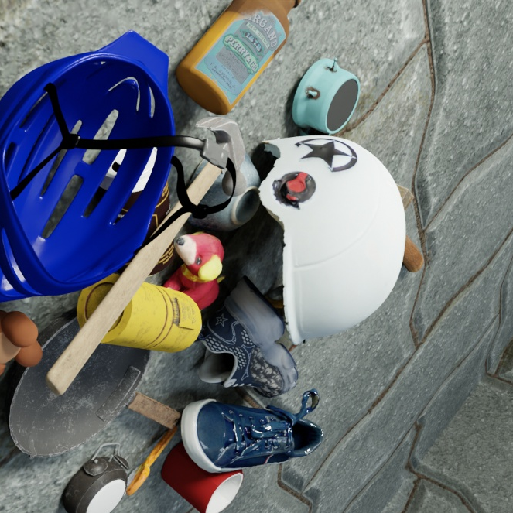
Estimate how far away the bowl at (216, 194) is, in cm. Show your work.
Opposite edges: (204, 160), (204, 230)
Physical span across the view ~ 8.2 cm
Span in pixels = 230 - 160 = 70 px
Focal length ~ 710 px
Distance = focal length * physical span / span in pixels = 710 * 8.2 / 70 = 83.2 cm
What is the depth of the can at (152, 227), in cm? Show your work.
Opposite edges: (110, 165), (173, 257)
Physical span across the view ~ 11.1 cm
Span in pixels = sqrt((173 - 110)**2 + (257 - 165)**2) = 112 px
Distance = focal length * physical span / span in pixels = 710 * 11.1 / 112 = 70.4 cm
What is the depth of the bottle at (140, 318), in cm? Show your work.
Opposite edges: (77, 299), (199, 333)
Physical span across the view ~ 13.5 cm
Span in pixels = sqrt((199 - 77)**2 + (333 - 299)**2) = 127 px
Distance = focal length * physical span / span in pixels = 710 * 13.5 / 127 = 75.5 cm
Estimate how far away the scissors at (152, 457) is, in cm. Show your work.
Opposite edges: (170, 428), (128, 495)
Physical span across the view ~ 11.4 cm
Span in pixels = sqrt((170 - 128)**2 + (495 - 428)**2) = 79 px
Distance = focal length * physical span / span in pixels = 710 * 11.4 / 79 = 102.5 cm
